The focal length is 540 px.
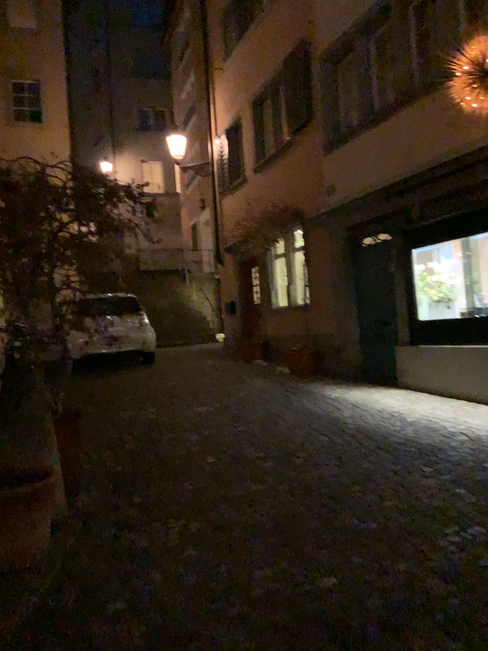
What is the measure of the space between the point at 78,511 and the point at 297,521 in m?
1.44

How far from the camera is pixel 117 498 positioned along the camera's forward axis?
382cm

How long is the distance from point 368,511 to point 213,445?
198 cm

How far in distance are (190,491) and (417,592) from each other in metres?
1.90

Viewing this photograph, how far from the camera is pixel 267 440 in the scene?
4.98m

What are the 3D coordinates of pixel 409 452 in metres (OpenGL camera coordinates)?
(1.33, -1.07, -4.31)

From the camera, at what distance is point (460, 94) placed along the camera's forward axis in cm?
455

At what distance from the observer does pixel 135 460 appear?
4723mm

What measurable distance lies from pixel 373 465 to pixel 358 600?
181 centimetres

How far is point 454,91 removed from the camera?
4602 millimetres

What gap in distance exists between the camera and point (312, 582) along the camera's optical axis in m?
2.51

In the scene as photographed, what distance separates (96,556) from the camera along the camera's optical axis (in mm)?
2922

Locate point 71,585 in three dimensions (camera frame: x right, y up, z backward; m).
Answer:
(-0.84, -1.30, -2.63)

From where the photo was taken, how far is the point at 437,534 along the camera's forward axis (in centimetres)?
288

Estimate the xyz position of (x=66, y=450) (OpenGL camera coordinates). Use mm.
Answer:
(-1220, -908, -3727)

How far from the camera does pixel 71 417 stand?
150 inches
